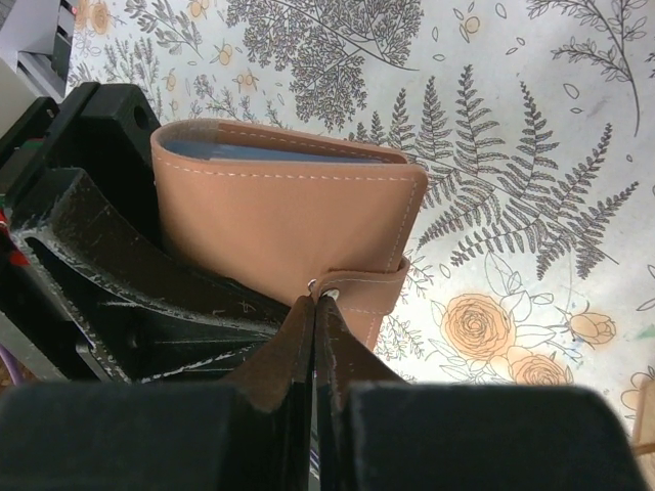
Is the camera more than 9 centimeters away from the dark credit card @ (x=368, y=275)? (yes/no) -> The camera can't see the dark credit card from here.
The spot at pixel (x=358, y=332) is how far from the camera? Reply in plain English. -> It's 15.9 centimeters away.
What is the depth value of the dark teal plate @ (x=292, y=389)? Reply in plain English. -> I can't answer that: there isn't a dark teal plate in the photo.
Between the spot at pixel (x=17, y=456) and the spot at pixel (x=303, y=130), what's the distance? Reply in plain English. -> Estimated: 28.1 centimeters.
